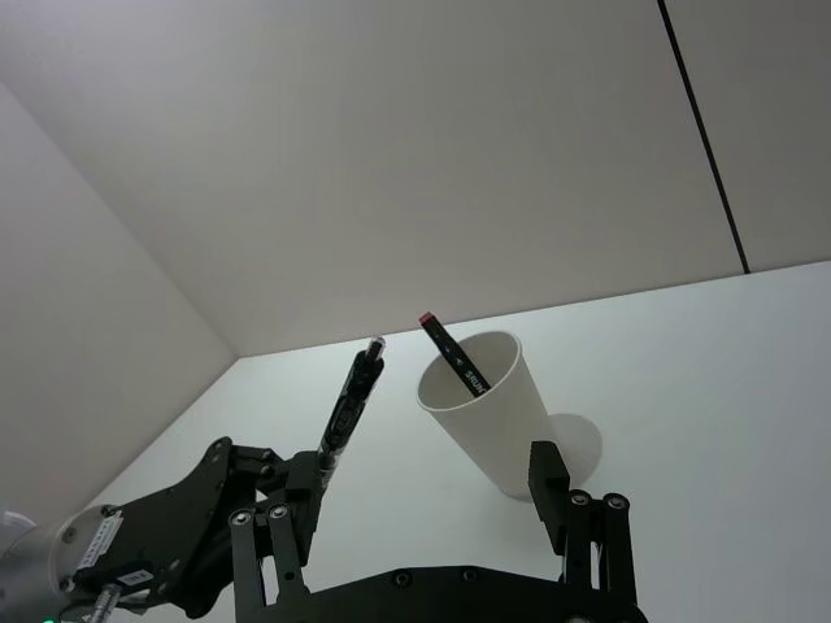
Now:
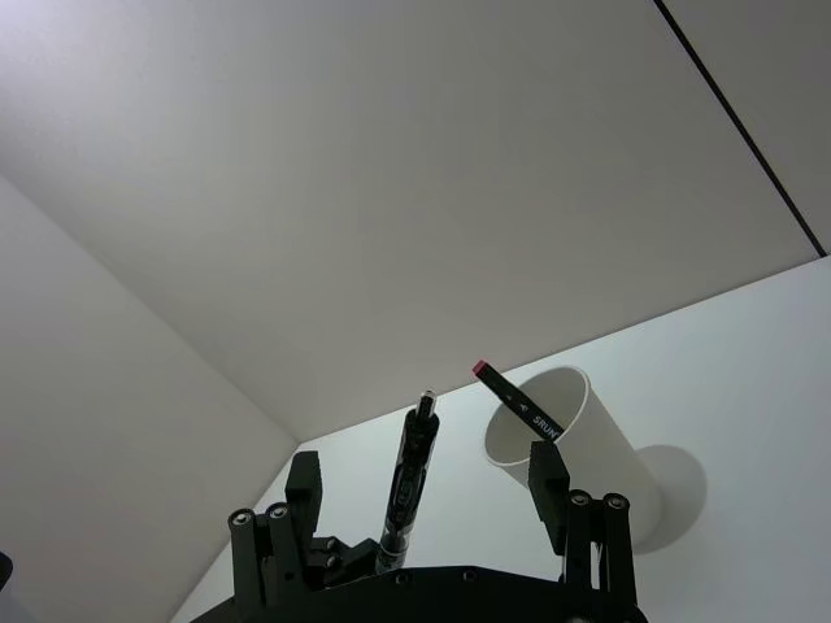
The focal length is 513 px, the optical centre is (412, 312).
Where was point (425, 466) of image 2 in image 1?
[365, 400]
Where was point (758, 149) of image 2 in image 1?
[715, 165]
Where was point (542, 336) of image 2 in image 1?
[488, 298]
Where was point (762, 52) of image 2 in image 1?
[739, 76]
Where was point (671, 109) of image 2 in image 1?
[649, 110]
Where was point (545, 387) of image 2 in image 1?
[482, 346]
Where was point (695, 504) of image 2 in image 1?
[588, 467]
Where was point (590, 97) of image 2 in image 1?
[578, 81]
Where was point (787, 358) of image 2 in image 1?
[693, 357]
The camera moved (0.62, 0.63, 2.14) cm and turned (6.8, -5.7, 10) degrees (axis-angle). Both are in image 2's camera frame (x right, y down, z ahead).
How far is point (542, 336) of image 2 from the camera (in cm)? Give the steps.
In image 1: (488, 298)
Lens distortion: small
With the camera's turn undone = (488, 298) rotated by (-6.8, 5.7, -10) degrees = (543, 341)
Shift in y = 341 − 336 = 5 px, too small to triangulate
Depth ≈ 62.4 cm
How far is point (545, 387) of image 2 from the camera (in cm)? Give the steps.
In image 1: (482, 346)
Lens distortion: small
With the camera's turn undone = (482, 346) rotated by (-6.8, 5.7, -10) degrees = (546, 391)
Shift in y = 391 − 387 = 4 px, too small to triangulate
Depth ≈ 38.4 cm
